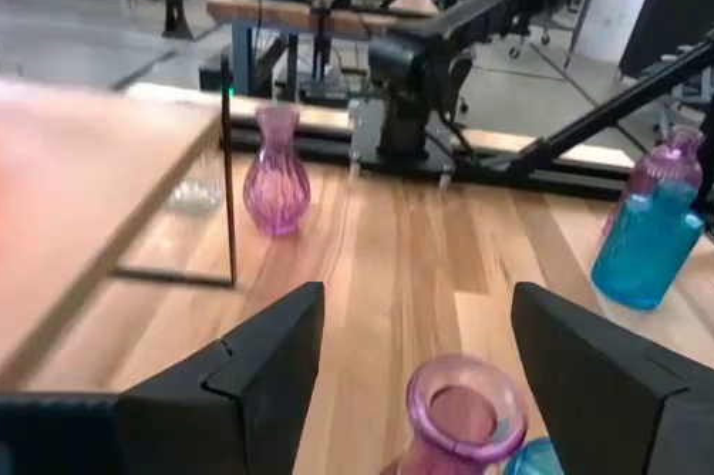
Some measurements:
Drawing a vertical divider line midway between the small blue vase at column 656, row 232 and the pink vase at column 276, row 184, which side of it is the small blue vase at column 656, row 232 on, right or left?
Right.
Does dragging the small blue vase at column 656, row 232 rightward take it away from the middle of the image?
Yes.
